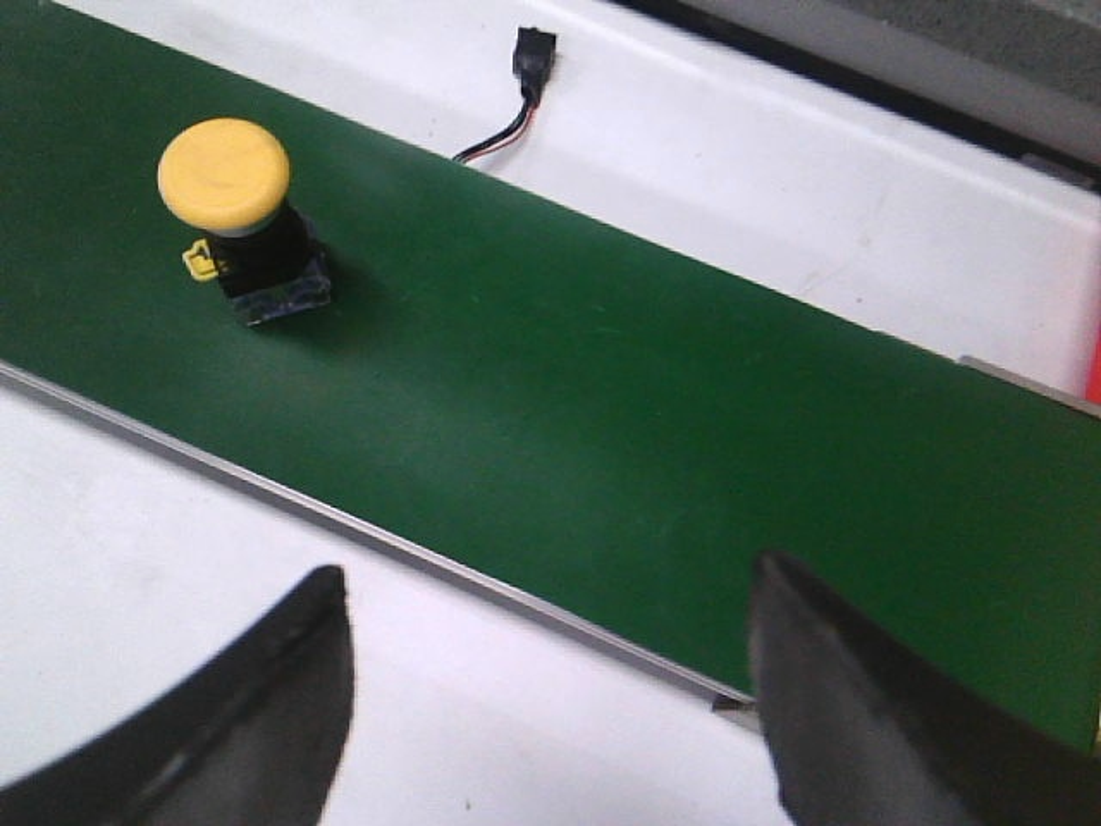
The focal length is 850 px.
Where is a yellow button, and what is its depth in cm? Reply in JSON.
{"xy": [224, 172], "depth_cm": 24.3}
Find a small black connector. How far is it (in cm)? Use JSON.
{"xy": [534, 59], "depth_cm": 43.3}
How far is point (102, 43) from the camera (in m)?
0.353
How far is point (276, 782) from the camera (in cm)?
8.5
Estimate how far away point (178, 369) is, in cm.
30.6
